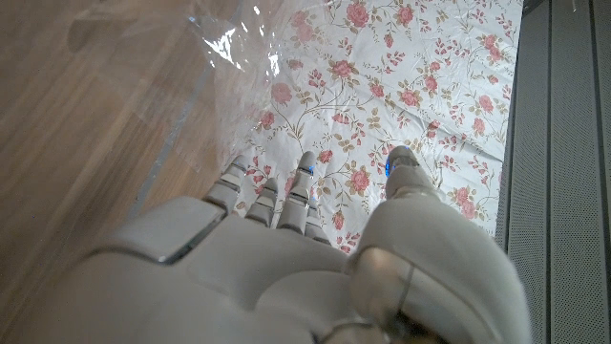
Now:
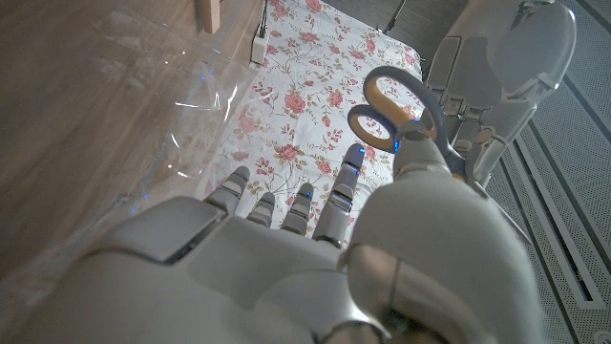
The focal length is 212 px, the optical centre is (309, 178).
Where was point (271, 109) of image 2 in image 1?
[331, 19]
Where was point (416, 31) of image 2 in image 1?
out of view
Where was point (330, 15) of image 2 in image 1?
out of view
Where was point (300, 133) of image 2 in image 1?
[357, 50]
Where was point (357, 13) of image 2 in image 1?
out of view
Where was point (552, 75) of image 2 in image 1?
out of view
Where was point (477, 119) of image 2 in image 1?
out of view
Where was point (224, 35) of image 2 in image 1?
out of view
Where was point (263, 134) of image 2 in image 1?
[320, 45]
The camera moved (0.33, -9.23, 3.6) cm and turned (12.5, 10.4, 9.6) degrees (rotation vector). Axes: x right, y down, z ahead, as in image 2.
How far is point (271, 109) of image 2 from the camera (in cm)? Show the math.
Match in image 1: (331, 19)
Lens distortion: small, but non-square pixels can throw off triangulation
Depth by eye ~ 74.0 cm
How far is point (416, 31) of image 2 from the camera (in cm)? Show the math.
Match in image 1: out of view, so can't triangulate
Depth by eye ~ 190.8 cm
